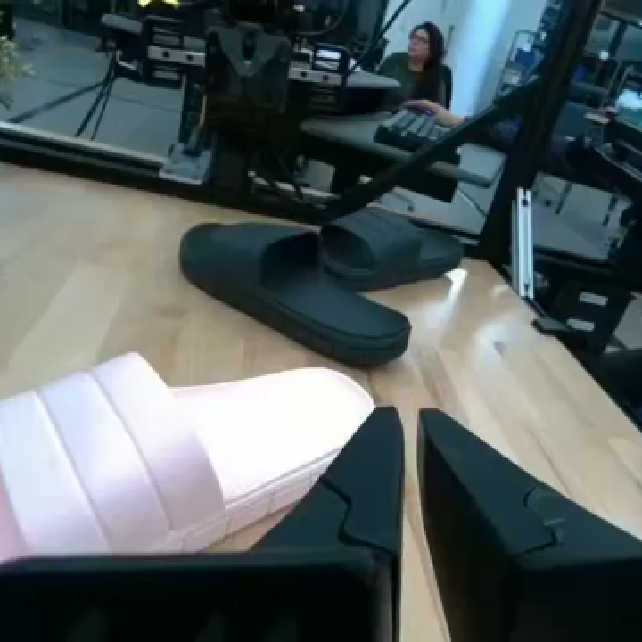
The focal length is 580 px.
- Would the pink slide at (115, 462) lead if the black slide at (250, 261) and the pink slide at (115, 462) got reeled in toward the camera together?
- yes
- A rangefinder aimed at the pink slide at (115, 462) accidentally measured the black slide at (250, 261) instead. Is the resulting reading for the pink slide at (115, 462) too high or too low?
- too high
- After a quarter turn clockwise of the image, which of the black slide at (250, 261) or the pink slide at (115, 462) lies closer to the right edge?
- the black slide
